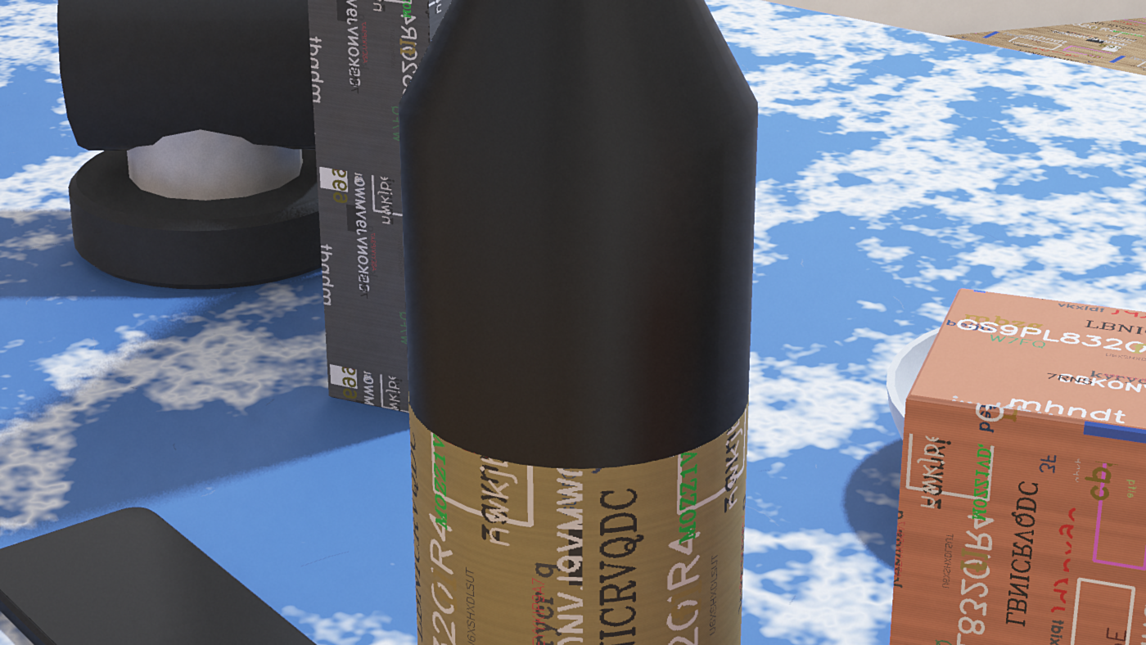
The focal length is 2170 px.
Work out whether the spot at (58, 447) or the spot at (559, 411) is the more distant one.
the spot at (58, 447)
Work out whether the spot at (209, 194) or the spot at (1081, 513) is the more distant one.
the spot at (209, 194)
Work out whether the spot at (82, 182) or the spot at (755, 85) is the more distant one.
the spot at (755, 85)
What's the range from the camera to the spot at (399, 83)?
about 33.1 in
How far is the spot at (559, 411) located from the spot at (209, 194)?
about 21.5 in
